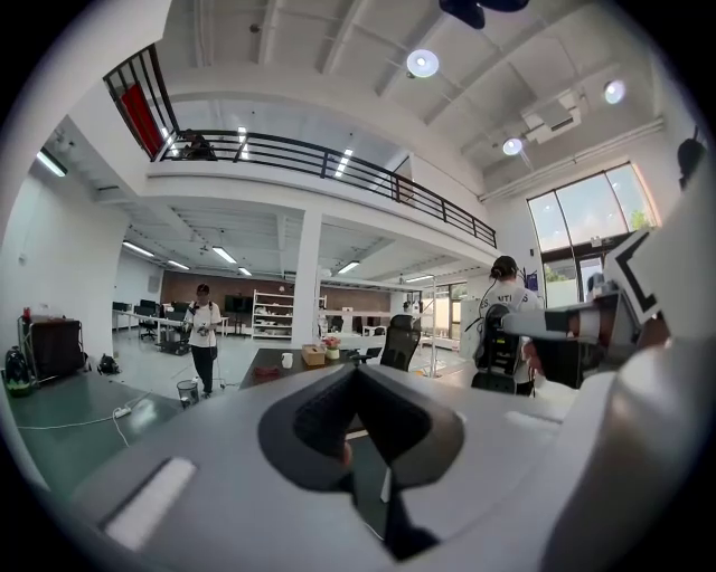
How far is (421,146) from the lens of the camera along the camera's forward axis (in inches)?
127.50

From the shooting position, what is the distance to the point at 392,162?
4.033 m

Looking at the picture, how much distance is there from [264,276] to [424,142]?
20.659 ft

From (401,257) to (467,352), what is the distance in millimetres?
3589

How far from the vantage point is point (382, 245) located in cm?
318.6

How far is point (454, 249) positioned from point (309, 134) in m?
4.968

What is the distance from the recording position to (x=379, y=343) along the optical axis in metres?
2.320

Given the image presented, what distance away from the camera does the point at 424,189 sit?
2.973m

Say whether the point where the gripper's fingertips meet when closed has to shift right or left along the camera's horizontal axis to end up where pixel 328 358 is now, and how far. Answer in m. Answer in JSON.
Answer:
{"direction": "left", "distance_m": 0.244}

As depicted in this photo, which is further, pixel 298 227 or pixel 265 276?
pixel 265 276

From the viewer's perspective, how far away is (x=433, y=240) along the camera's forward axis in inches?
104.55

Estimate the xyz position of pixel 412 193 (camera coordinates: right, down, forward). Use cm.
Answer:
(110.7, -183.8, 302.3)

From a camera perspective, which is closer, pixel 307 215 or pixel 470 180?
pixel 307 215

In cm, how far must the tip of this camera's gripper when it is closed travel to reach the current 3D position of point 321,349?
129.0

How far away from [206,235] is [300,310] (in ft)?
10.706

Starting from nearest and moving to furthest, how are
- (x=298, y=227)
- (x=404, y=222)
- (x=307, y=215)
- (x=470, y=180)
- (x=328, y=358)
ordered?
(x=328, y=358) → (x=307, y=215) → (x=404, y=222) → (x=298, y=227) → (x=470, y=180)

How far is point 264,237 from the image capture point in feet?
10.480

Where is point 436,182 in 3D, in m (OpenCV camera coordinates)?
(1.994, -2.576, 3.581)

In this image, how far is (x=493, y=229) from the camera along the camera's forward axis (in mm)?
4419

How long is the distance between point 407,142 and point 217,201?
12.900 ft

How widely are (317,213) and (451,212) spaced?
124.48 inches

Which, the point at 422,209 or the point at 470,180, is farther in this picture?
the point at 470,180

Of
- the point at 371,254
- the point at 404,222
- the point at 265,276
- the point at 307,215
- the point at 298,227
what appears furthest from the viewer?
the point at 265,276

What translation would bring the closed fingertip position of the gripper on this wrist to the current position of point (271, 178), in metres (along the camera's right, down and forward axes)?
(-0.983, -1.294, 1.514)

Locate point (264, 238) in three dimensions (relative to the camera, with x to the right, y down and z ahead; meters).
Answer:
(-1.945, -1.012, 3.258)

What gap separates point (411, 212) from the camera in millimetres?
2394

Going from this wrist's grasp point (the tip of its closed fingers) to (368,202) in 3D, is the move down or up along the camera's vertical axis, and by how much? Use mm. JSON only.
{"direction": "up", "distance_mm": 1159}
